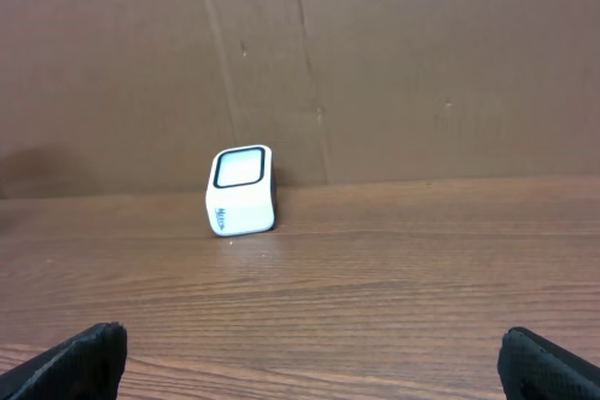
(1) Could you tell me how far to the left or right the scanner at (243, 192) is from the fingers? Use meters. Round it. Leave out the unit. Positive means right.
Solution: -0.10
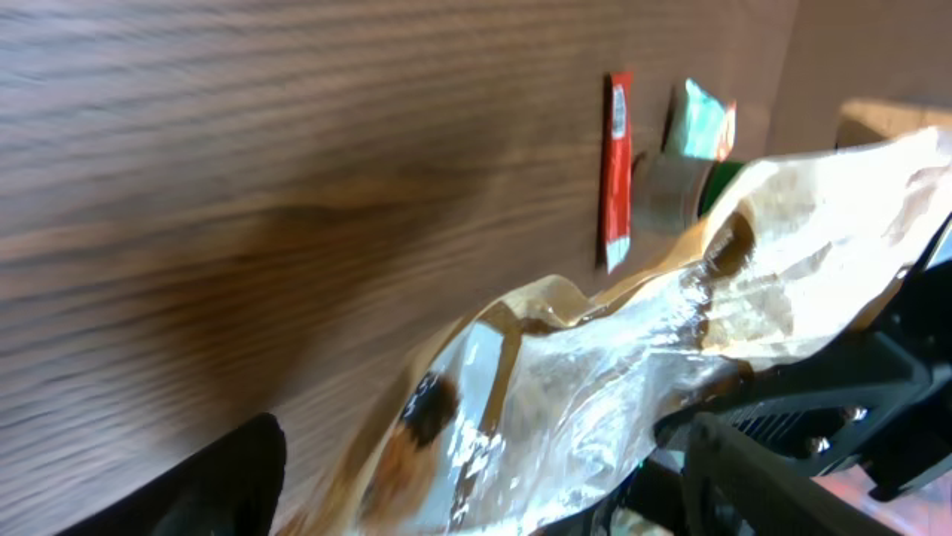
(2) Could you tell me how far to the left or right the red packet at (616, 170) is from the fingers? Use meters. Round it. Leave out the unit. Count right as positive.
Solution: 0.10
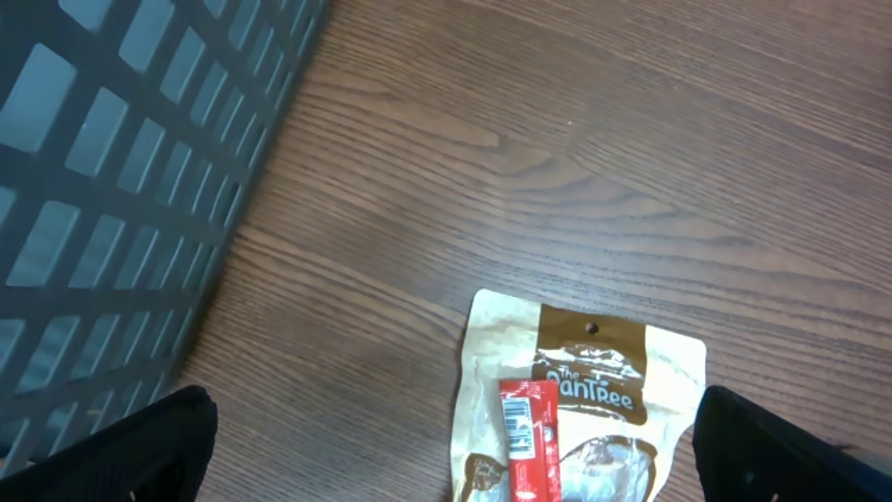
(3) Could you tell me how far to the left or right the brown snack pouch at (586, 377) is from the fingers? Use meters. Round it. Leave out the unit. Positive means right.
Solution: 0.08
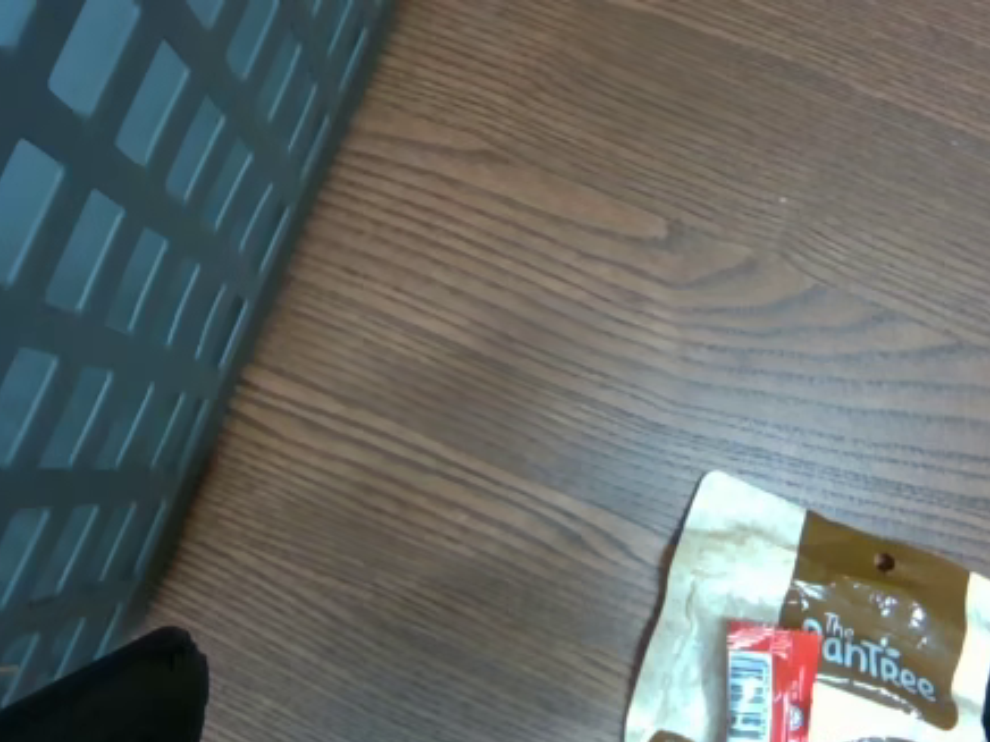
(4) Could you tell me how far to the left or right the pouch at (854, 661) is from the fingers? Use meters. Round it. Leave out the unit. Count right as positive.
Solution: 0.10
